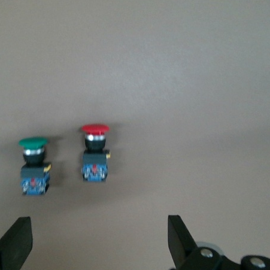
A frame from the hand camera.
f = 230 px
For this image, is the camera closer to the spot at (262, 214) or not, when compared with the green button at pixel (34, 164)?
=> no
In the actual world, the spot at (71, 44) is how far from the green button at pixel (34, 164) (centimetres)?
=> It's about 17.7 centimetres.
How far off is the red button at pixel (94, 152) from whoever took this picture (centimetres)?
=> Roughly 32.6 centimetres from the viewpoint.
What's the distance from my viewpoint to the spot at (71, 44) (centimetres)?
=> 31.9 centimetres.
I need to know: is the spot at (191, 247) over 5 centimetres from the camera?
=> yes
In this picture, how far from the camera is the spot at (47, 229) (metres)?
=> Looks like 0.352 metres.
